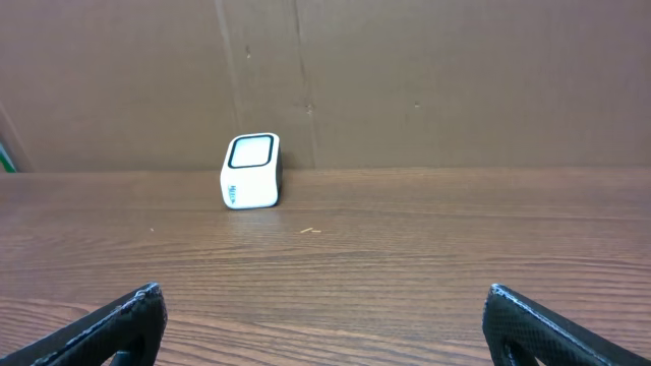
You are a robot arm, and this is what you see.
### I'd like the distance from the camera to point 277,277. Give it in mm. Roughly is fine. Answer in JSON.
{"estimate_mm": 383}

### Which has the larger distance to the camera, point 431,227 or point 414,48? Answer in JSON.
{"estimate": "point 414,48"}

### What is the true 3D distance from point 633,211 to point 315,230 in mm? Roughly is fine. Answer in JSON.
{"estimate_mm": 417}

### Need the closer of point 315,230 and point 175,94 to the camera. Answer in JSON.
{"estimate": "point 315,230"}

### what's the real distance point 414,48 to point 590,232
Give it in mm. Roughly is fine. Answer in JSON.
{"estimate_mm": 352}

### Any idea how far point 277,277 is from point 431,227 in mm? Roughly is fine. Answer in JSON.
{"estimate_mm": 213}

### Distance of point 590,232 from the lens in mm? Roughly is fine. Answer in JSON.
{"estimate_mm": 399}

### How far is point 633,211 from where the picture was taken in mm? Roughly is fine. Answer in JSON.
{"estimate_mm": 426}

